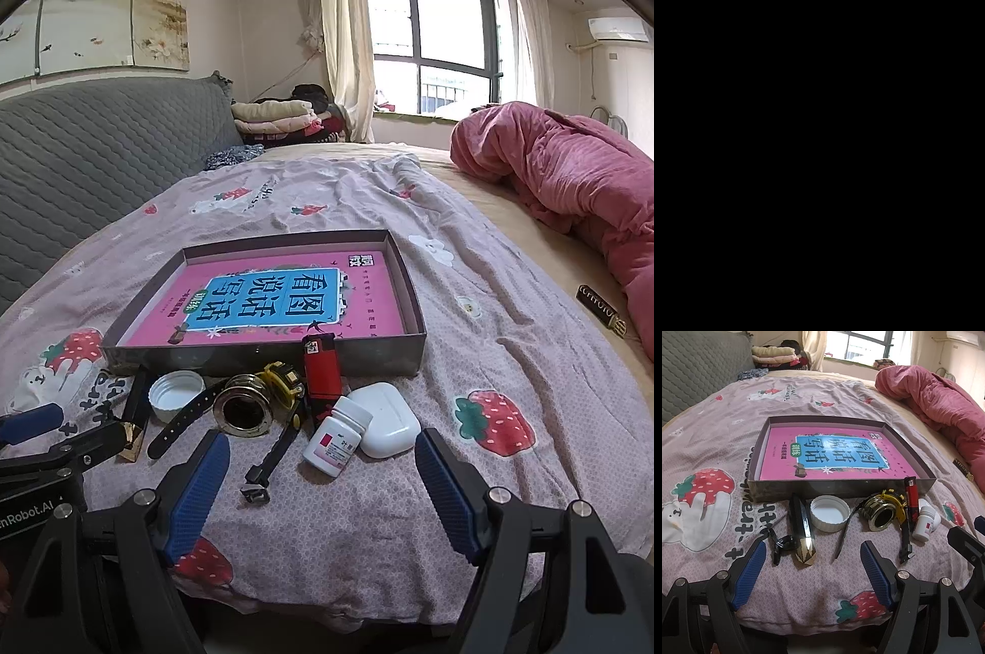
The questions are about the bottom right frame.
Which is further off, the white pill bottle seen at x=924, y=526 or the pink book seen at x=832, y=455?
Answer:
the pink book
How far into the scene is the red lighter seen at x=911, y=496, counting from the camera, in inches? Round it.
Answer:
roughly 8 inches
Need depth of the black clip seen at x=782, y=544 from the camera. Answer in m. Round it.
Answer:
roughly 0.16 metres
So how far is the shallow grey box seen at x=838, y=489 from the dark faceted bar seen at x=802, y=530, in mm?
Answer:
roughly 73 millimetres
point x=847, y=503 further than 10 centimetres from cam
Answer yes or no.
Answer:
yes
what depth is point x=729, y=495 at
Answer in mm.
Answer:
roughly 196 millimetres
